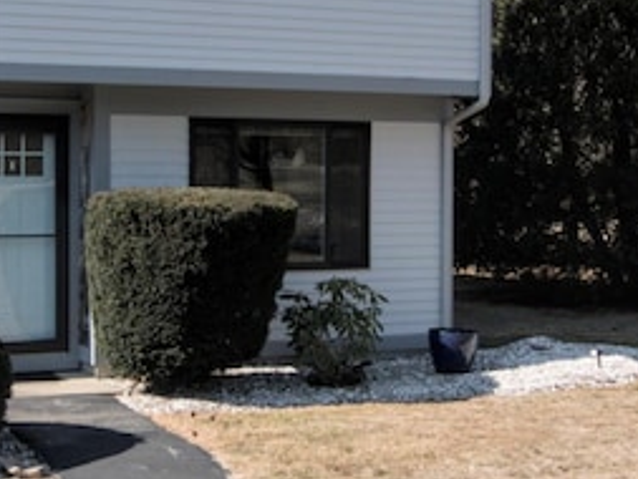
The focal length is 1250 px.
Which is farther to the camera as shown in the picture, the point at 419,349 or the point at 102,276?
the point at 419,349

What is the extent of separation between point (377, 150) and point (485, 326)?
361cm

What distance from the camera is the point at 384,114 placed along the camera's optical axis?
12.1 meters

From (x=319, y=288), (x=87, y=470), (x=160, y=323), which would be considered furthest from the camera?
(x=319, y=288)

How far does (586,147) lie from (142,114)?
23.1 ft

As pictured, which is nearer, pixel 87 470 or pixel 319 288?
pixel 87 470

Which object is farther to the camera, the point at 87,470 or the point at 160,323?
the point at 160,323

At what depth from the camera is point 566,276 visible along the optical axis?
53.1 feet

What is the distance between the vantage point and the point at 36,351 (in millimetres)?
11027

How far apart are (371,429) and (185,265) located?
5.92 feet

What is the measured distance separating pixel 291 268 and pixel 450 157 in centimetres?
213

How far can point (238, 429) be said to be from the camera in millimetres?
8832

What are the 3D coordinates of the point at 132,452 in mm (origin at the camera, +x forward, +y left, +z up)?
(8061, 1205, -1371)

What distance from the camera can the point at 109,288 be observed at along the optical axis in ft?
31.9

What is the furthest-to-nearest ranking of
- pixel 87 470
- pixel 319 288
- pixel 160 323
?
pixel 319 288
pixel 160 323
pixel 87 470

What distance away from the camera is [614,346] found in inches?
508

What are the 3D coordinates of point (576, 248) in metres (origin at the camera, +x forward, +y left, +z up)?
(15.88, -3.15, -0.09)

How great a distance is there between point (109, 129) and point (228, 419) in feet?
9.79

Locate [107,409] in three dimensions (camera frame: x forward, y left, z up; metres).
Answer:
(9.40, 1.60, -1.28)

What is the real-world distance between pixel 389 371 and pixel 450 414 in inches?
71.1

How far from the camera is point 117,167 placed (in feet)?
35.4

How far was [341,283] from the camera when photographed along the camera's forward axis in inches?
430

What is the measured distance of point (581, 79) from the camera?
51.6 feet
